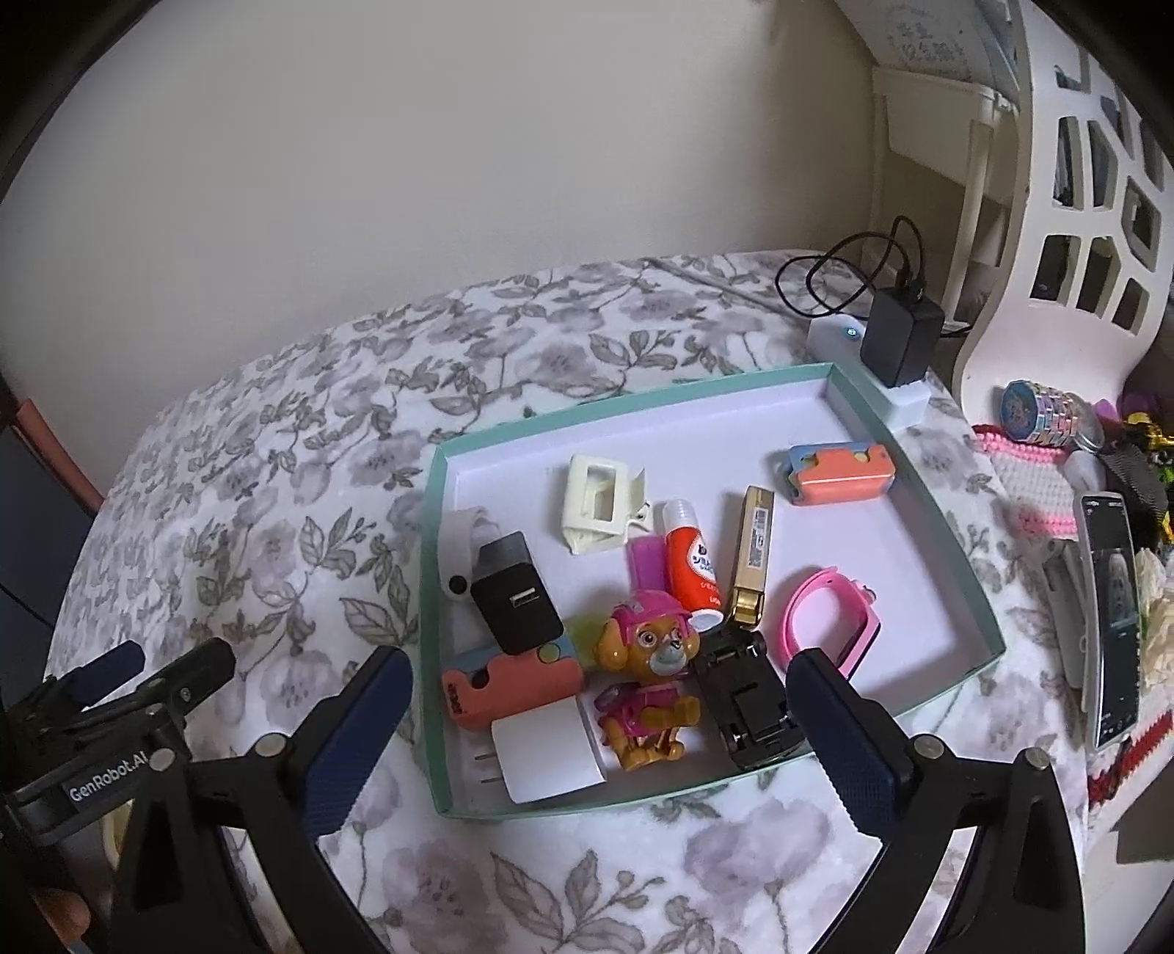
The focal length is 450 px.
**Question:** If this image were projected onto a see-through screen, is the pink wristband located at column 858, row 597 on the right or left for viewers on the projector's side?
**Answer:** right

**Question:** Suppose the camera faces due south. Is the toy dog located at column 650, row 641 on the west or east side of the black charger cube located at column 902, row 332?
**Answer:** east

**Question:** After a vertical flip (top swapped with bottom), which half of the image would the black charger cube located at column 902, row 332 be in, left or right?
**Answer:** right

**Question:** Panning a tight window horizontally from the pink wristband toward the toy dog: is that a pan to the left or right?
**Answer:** left

